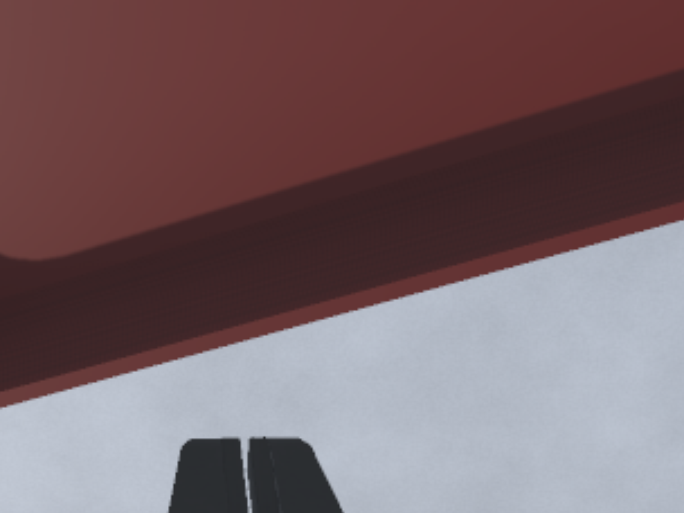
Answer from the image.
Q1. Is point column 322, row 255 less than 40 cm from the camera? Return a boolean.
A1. True

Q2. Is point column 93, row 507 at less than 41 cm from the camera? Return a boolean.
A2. True

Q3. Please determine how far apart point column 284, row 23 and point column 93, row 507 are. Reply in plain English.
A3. Somewhere around 14.0 cm.

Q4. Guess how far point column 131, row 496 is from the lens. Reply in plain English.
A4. The depth is 29.7 cm.

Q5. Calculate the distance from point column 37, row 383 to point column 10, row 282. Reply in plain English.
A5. 3.5 cm or so.

